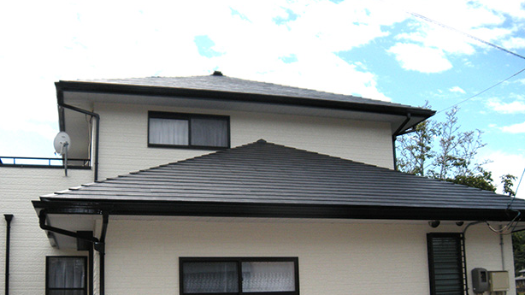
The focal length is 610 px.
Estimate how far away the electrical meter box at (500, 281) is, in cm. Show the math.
Endpoints: (488, 281), (509, 281)
Actual size ≈ 32.9 cm
Size in pixels = 509 - 488 = 21 px
Distance from the camera = focal length · actual size / size in pixels = 610 · 32.9 / 21 = 955.7 cm
